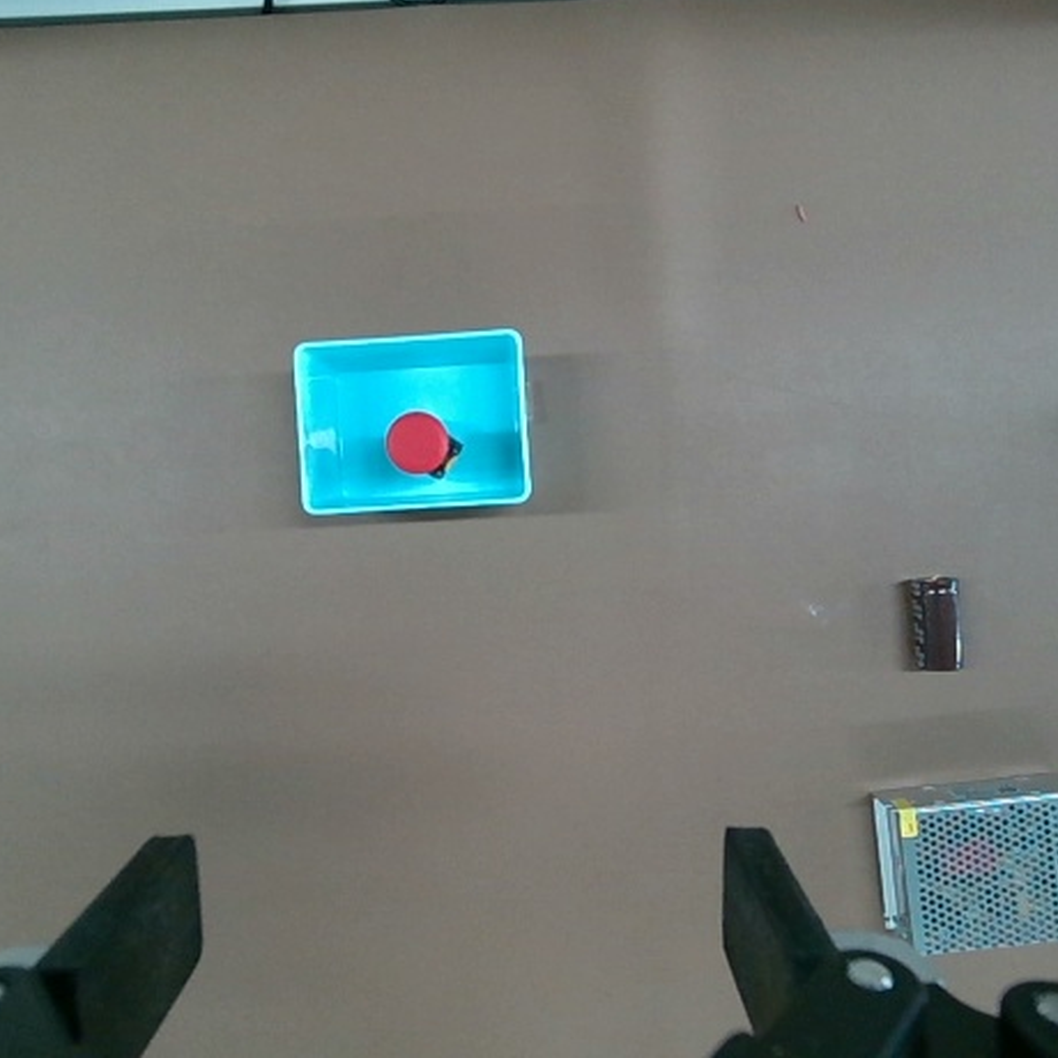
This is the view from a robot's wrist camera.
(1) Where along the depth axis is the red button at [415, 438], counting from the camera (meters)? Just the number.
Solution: 0.543
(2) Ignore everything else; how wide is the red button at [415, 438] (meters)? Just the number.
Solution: 0.038
